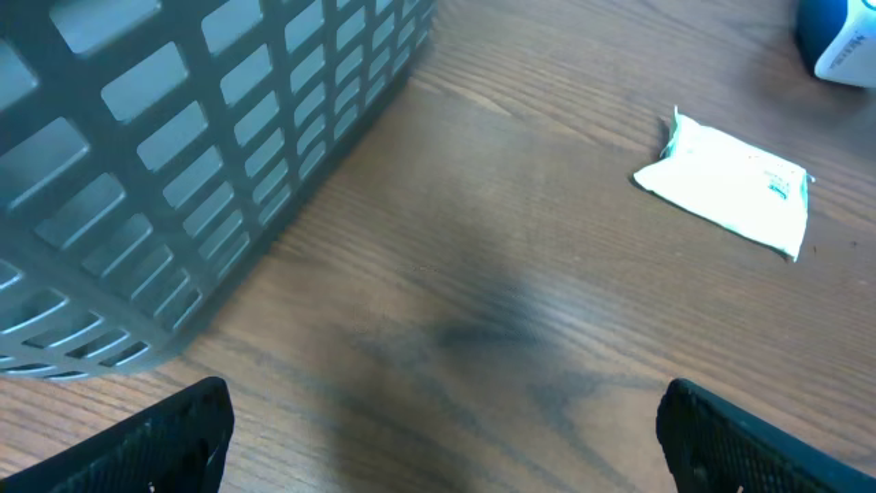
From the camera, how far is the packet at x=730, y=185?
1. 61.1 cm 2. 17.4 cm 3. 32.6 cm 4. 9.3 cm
3
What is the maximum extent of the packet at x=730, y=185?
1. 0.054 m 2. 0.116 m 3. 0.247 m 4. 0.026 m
2
